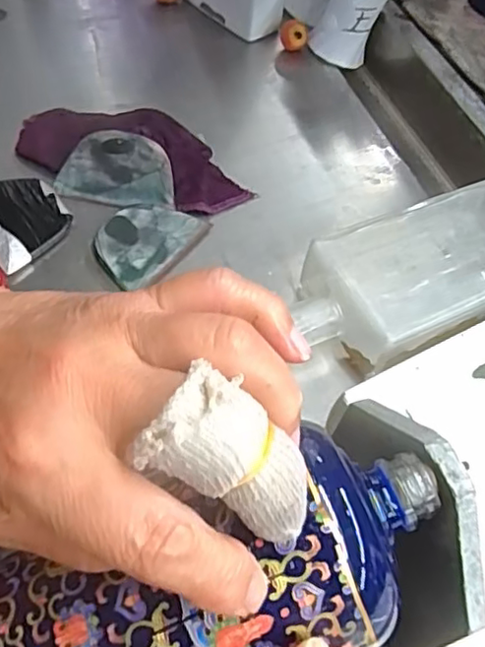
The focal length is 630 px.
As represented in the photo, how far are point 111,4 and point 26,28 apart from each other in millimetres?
96

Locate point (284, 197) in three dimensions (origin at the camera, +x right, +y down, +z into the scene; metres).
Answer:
(0.034, -0.099, 0.483)

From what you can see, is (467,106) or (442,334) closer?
(442,334)

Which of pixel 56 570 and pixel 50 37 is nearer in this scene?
pixel 56 570

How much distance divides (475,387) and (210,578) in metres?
0.229

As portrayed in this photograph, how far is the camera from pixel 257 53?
1.969ft

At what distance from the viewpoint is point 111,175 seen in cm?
45.8

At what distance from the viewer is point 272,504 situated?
6.77 inches

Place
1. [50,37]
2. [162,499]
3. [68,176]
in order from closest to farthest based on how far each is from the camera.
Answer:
[162,499]
[68,176]
[50,37]

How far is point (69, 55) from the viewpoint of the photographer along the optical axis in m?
0.559

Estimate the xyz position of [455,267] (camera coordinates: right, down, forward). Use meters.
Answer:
(0.139, -0.037, 0.400)

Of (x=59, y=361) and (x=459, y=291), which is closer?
(x=59, y=361)

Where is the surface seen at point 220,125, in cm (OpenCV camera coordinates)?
(-1.8, -17.2, 53.4)

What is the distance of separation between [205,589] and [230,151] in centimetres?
40.0

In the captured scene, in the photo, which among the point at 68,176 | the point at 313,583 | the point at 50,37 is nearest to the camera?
the point at 313,583

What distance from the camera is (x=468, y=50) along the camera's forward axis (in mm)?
571

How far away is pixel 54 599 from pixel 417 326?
249 mm

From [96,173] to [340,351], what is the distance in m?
0.218

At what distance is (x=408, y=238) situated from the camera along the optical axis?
40.7 cm

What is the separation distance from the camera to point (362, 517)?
0.756 ft

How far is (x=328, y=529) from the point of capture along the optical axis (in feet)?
0.652

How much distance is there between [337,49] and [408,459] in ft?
1.544

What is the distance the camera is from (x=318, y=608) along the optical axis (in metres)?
0.197
